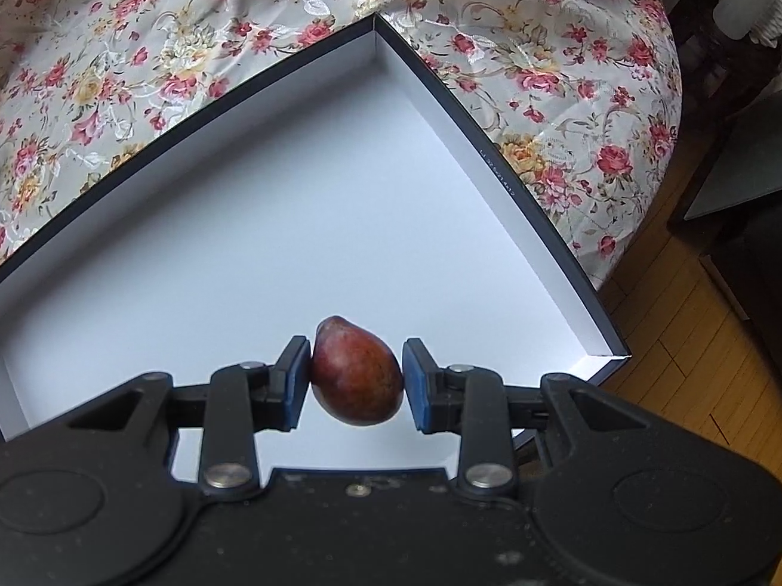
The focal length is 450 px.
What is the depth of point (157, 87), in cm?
26.2
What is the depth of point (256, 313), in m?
0.223
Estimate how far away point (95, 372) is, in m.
0.219
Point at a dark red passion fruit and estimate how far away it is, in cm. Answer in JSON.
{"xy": [357, 372], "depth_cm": 12.9}
